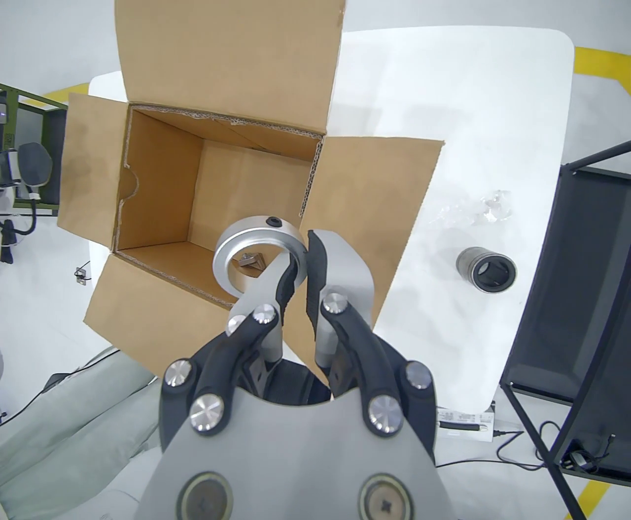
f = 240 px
[INFO] viewer distance to the spot at 387,360 (millimetres): 69
[INFO] the spot at 398,396 camera range (millimetres): 61
[INFO] the spot at 508,71 depth (millimetres): 293
[INFO] the spot at 268,243 camera range (millimetres): 124
[INFO] camera-to-spot at 365,371 distance (millimetres): 65
[INFO] range to the spot at 63,88 (millimetres): 1526
[INFO] true distance the spot at 398,396 to the spot at 508,71 (millimetres): 460
